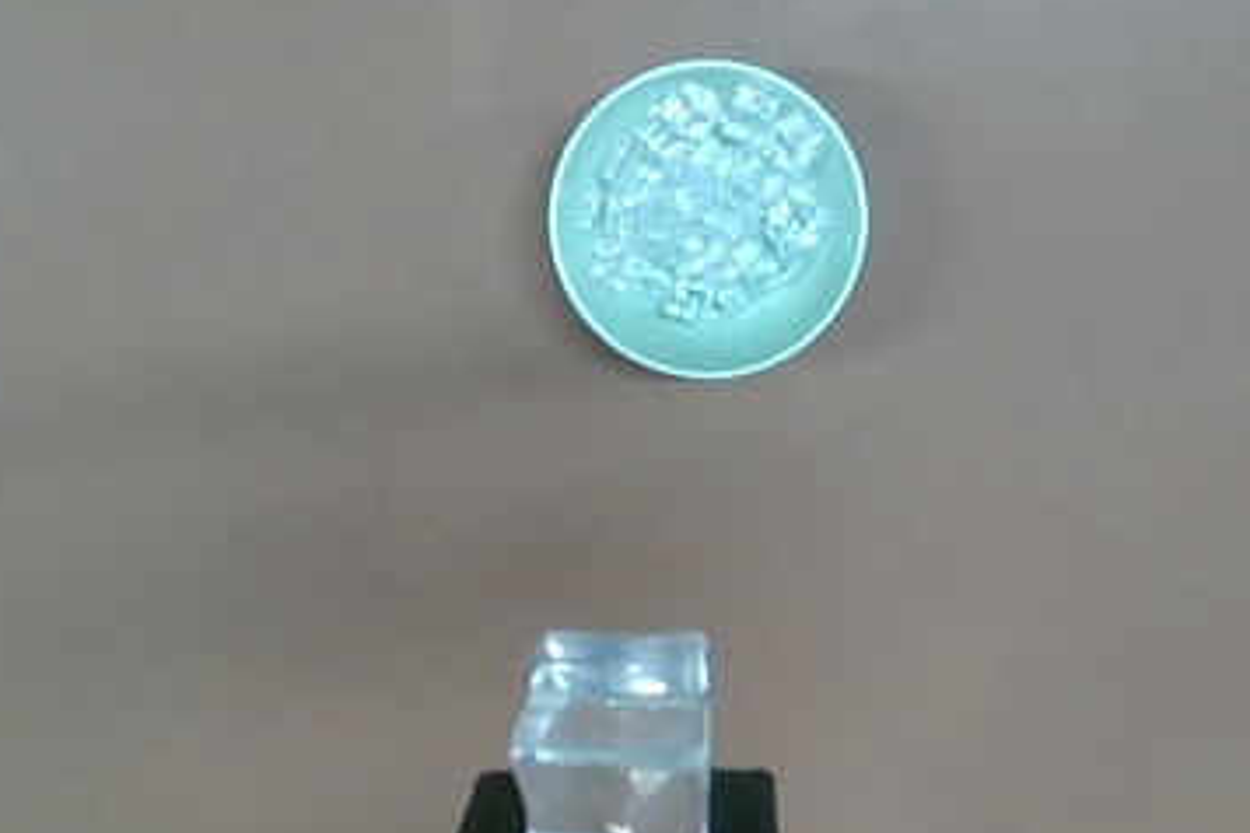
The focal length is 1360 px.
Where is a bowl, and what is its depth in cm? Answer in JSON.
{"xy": [705, 218], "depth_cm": 60.0}
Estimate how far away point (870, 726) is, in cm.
66.8
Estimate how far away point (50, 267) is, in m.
0.630
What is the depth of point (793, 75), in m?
0.613
